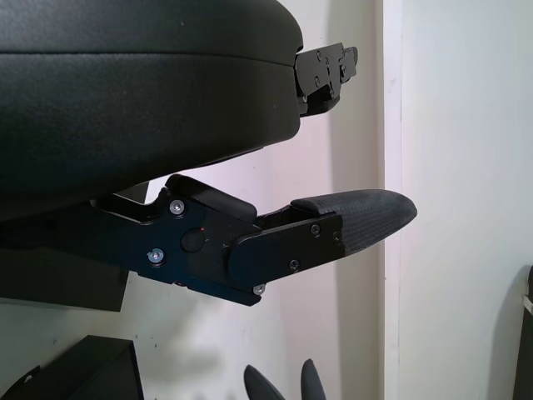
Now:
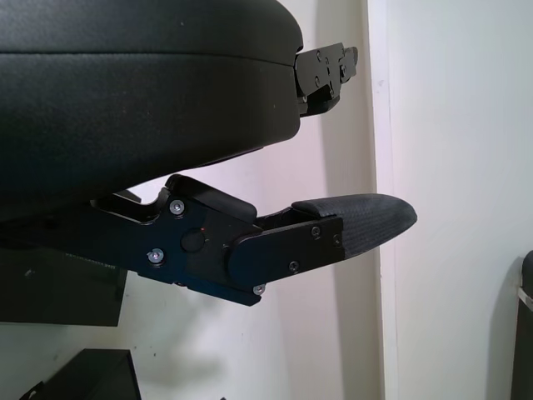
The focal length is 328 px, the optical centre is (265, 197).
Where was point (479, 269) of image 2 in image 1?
[484, 276]
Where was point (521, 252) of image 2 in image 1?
[528, 260]
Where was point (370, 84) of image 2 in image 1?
[381, 83]
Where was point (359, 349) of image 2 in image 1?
[358, 352]
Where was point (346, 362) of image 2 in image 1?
[345, 364]
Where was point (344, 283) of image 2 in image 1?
[346, 285]
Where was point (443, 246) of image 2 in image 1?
[449, 250]
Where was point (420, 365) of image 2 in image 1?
[421, 371]
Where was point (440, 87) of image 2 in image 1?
[452, 89]
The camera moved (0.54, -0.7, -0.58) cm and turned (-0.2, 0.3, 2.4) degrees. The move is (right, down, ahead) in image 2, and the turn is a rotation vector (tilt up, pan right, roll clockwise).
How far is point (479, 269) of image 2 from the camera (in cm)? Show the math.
Match in image 1: (484, 276)
Lens distortion: small
Corrected for the turn = (484, 276) rotated by (0.2, -0.3, -2.4) degrees = (484, 265)
Shift in x = 484 - 479 = 5 px, too small to triangulate
Estimated depth ~ 50.2 cm
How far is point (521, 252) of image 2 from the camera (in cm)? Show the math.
Match in image 1: (528, 260)
Lens distortion: small
Corrected for the turn = (528, 260) rotated by (0.2, -0.3, -2.4) degrees = (527, 248)
Shift in x = 527 - 521 = 6 px, too small to triangulate
Estimated depth ~ 49.1 cm
